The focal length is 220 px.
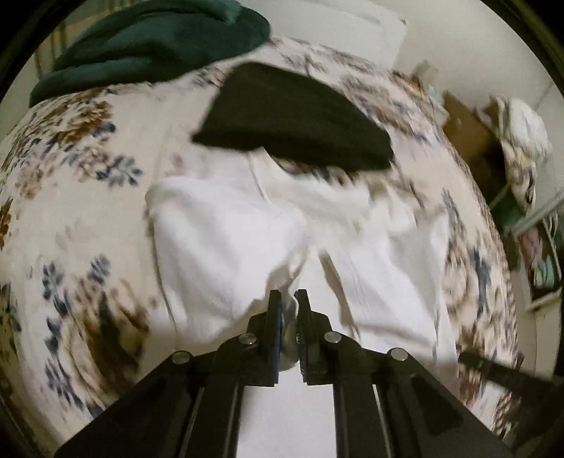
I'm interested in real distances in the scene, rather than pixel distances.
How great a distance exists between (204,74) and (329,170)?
454mm

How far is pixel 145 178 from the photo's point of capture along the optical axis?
246 mm

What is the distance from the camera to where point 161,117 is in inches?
12.39

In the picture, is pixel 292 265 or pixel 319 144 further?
pixel 319 144

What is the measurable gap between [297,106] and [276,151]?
0.345 feet

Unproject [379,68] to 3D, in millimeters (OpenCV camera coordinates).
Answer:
(586, -1044, 910)

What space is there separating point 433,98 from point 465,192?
1310mm

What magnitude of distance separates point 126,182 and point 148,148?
7.6 centimetres

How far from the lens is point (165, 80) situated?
0.353m

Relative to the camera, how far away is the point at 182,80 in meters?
0.391

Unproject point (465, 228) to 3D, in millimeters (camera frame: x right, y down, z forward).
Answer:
(393, -23, 343)

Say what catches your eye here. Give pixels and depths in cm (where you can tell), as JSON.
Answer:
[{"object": "floral blanket", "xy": [81, 197]}, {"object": "dark green garment", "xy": [148, 46]}, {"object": "white T-shirt", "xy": [226, 240]}, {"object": "cluttered shelf", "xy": [539, 261]}, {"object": "black garment", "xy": [293, 120], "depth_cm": 28.4}]

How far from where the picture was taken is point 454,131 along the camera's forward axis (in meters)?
1.104

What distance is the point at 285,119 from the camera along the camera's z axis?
0.282m

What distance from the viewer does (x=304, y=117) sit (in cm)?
29.4

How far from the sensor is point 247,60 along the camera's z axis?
521mm

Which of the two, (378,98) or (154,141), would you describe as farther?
(378,98)

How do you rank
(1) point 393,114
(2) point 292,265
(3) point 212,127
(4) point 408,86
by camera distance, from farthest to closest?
1. (4) point 408,86
2. (1) point 393,114
3. (3) point 212,127
4. (2) point 292,265
